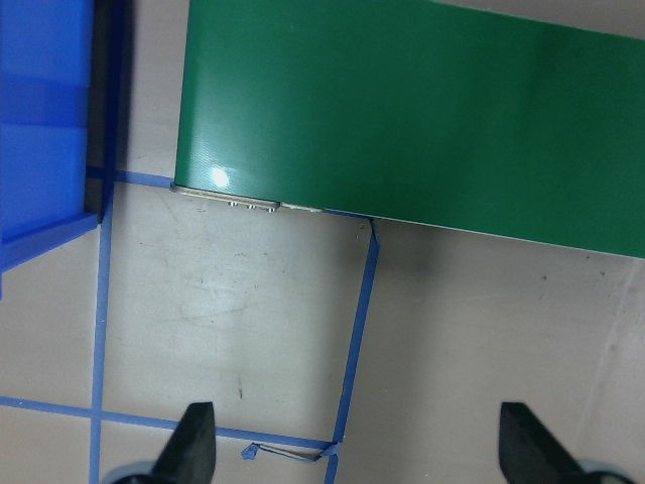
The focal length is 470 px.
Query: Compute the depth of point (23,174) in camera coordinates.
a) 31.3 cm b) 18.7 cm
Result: a) 31.3 cm
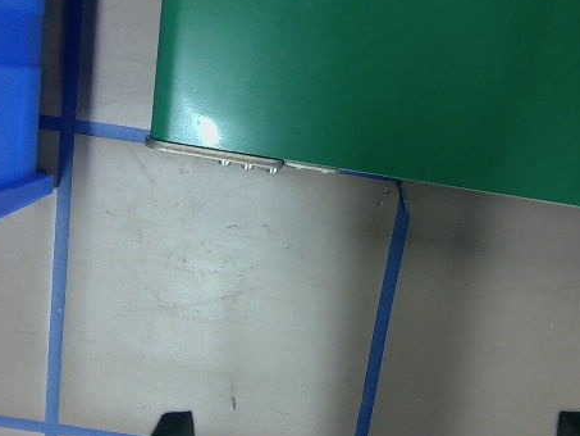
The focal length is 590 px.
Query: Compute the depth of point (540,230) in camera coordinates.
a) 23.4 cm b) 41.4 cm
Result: b) 41.4 cm
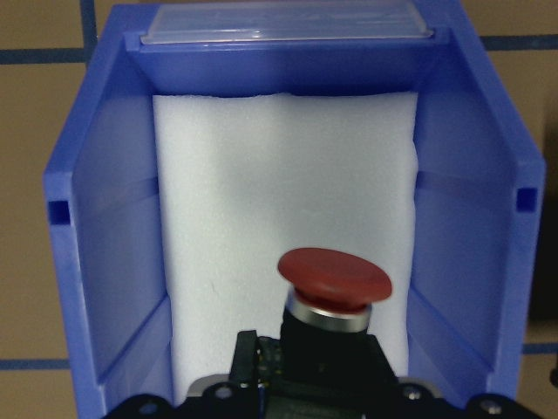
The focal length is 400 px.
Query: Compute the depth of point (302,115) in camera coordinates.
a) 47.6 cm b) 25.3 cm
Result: b) 25.3 cm
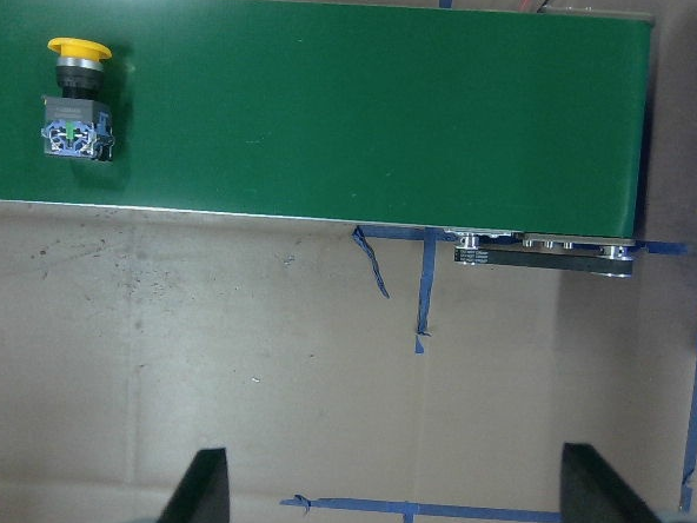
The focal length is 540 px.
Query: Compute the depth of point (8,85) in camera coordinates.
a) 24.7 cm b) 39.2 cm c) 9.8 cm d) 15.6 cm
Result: b) 39.2 cm
